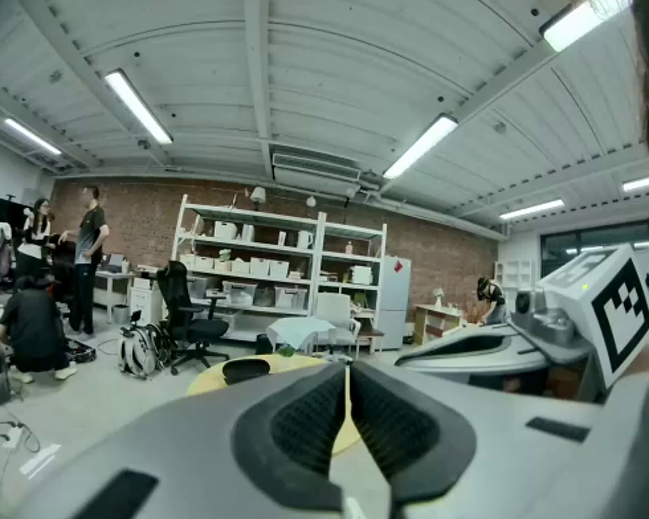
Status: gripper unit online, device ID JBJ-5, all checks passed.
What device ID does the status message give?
The device ID is JBJ-5.
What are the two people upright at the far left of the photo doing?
standing near each other
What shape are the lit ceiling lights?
They are long, thin rectangles.
Say which is nearer to the lens: the surface at (432, 274) or the case at (245, 372).
The case at (245, 372)
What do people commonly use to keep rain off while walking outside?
an umbrella
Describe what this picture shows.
A wide-angle view from a gripper shows a workshop-like room with white shelves of containers against a brick wall, an office chair, a few people and a black-and-white marker on the right.
